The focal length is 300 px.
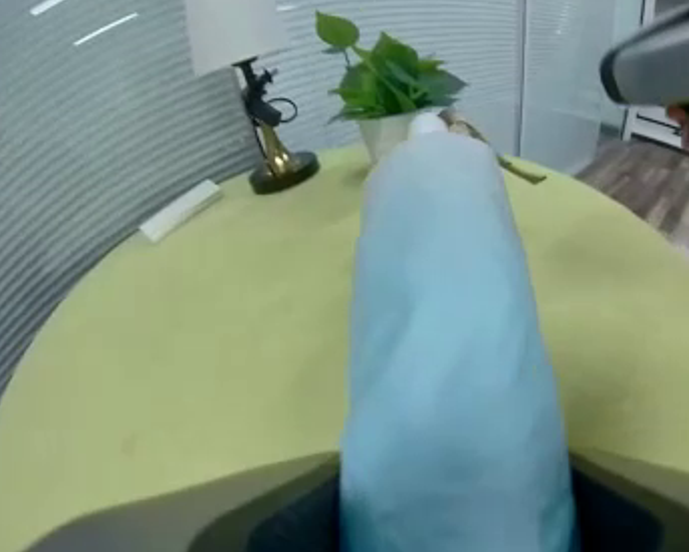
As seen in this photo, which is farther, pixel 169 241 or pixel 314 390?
pixel 169 241

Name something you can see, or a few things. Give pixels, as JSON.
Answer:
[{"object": "pale blue folded umbrella", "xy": [452, 388]}]

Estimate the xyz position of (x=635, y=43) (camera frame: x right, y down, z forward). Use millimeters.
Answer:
(94, -89, 60)

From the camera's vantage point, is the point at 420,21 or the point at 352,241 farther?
the point at 420,21

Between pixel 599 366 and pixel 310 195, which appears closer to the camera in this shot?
pixel 599 366

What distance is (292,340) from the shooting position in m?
0.261

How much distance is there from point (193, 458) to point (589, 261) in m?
0.373

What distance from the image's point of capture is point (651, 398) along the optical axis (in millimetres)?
118

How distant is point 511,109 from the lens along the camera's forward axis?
3.631 ft

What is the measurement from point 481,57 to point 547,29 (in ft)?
1.704

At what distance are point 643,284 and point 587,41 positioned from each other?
1997mm

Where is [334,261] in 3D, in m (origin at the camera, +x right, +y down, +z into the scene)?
(-0.011, -0.015, 0.327)

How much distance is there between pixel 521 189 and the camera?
1.129ft

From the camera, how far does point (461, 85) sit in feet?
1.203

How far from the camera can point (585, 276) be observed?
0.685 ft

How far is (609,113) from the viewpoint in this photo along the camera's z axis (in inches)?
75.19

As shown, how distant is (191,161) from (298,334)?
2.005 feet

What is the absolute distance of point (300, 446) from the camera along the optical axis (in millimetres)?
187
